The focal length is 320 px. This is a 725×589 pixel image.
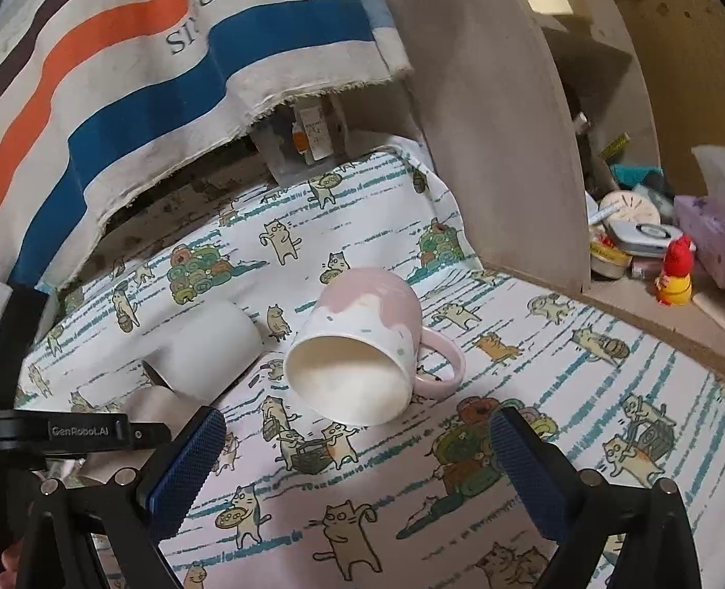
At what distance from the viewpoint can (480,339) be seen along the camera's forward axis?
247 mm

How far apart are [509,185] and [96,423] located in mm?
363

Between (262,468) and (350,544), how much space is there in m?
0.09

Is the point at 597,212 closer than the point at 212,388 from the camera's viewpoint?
No

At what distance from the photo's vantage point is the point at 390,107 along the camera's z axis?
1.225 ft

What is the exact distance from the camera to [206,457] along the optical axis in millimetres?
85

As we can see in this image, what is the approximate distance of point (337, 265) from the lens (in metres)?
0.37

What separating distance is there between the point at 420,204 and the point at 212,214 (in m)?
0.27

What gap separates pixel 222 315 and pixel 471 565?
11.47 inches

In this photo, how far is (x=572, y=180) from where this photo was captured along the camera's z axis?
0.20 metres

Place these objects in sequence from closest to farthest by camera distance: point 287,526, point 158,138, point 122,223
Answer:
point 287,526, point 158,138, point 122,223

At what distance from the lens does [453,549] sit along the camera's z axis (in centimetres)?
11.2

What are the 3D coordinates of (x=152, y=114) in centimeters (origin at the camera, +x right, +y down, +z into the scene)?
(-21.9, -19.5, 24.3)

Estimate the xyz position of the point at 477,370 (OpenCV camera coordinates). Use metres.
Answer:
(0.084, 0.055, 0.219)

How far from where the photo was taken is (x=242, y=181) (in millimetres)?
446

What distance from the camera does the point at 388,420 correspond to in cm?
20.4

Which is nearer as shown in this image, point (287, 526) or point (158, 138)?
point (287, 526)

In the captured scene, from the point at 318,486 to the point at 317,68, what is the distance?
1.117 feet

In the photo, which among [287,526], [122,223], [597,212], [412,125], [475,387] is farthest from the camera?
[122,223]

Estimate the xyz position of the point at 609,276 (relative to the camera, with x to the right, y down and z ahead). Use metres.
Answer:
(0.228, -0.021, 0.230)

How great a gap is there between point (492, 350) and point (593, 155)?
0.34 meters

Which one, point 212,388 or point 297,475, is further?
point 212,388

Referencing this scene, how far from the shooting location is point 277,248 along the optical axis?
1.109 ft
